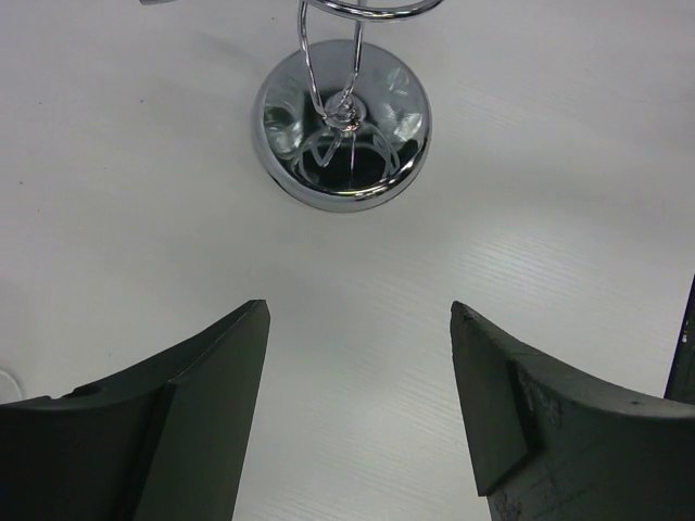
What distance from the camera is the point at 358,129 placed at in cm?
33.6

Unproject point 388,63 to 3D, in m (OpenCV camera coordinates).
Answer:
(0.030, -0.166, 0.355)

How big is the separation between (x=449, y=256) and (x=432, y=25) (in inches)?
8.32

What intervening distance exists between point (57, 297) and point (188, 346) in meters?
0.294

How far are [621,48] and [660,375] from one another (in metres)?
0.287

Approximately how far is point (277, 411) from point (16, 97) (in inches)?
13.42

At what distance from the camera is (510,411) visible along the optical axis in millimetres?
89

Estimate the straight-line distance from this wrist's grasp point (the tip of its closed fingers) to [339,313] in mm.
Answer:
184

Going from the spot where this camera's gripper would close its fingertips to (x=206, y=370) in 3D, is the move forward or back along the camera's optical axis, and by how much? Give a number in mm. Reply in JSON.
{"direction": "back", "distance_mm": 56}

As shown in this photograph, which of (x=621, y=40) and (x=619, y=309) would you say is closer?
(x=619, y=309)

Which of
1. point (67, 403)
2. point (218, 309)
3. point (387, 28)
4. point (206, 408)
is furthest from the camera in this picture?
point (387, 28)

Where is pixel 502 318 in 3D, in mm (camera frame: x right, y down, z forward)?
(118, 45, 335)

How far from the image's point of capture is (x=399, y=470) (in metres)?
0.313

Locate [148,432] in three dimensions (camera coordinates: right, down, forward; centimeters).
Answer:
(-3.3, 2.8, 6.9)

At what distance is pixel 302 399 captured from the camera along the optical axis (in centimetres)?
31.9

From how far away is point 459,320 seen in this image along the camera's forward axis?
137 mm

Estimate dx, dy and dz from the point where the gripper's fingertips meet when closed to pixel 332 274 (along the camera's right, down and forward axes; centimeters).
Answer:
(-1.7, -0.9, 18.7)

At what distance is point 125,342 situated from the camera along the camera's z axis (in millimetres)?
322

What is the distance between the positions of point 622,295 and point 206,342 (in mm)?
347

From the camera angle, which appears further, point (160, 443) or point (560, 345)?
point (560, 345)

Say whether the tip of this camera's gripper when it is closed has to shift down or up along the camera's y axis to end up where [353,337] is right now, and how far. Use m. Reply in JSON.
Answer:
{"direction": "down", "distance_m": 0.039}

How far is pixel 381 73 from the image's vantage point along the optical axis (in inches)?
13.96

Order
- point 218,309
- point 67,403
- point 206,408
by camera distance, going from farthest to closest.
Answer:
point 218,309, point 206,408, point 67,403

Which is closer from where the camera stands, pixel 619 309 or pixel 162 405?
pixel 162 405

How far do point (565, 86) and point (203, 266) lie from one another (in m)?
0.347

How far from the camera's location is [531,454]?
78 millimetres

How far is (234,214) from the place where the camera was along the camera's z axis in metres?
0.342
